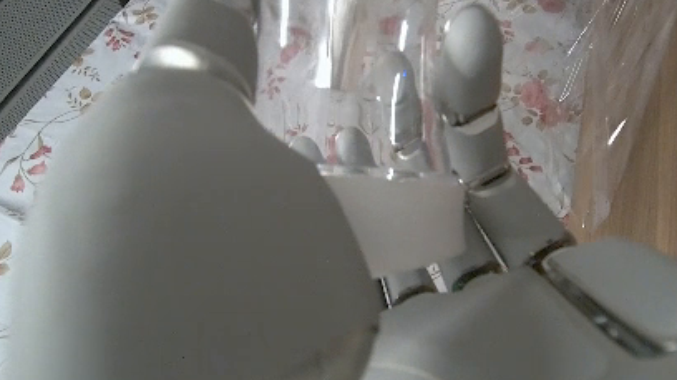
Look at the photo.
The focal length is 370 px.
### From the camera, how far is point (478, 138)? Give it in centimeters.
10.6

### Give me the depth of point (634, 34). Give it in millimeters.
482

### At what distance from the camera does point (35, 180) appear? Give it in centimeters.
58.1

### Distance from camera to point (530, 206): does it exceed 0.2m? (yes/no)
No.

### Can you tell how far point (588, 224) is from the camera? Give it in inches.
17.7

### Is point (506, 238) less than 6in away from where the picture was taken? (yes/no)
Yes.

